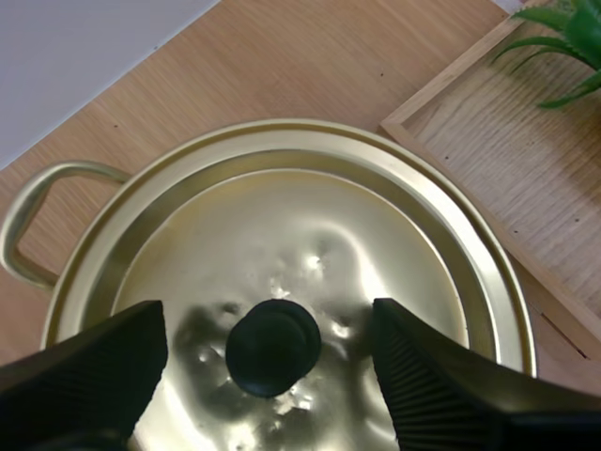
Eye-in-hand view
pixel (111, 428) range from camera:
8.5 cm.
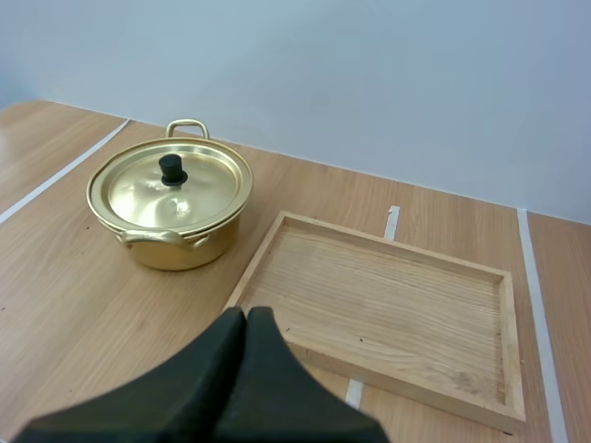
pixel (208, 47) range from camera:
52.1 cm.
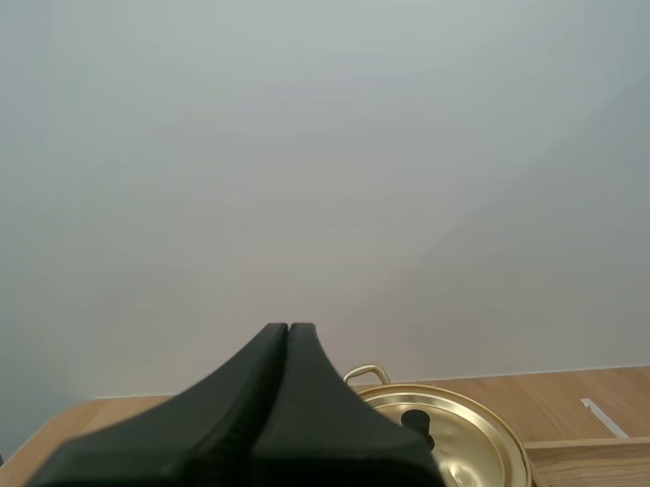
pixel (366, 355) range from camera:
52.1 cm.
